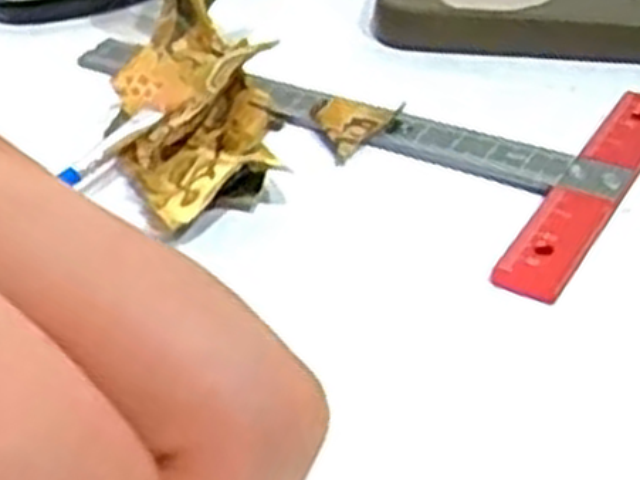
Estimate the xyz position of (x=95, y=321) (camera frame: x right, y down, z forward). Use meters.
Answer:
(-0.023, 0.008, 0.118)

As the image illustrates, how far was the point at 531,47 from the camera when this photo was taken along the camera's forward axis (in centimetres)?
32.7

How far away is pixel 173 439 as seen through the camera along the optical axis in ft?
0.379

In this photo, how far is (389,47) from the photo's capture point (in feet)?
1.118

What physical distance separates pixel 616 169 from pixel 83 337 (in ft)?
0.607

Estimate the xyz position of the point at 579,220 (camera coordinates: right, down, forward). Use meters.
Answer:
(0.060, -0.004, 0.256)

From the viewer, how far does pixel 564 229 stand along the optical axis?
254 millimetres

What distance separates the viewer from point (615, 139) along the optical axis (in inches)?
11.23

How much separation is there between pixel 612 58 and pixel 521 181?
71mm

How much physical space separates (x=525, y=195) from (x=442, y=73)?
7.0cm

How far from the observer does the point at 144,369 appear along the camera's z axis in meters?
0.116

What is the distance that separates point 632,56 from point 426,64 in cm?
6.0

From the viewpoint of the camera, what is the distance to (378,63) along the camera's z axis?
347 millimetres

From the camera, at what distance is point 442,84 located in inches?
13.11

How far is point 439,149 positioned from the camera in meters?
0.286

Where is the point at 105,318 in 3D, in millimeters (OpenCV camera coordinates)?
(-22, 8, 118)
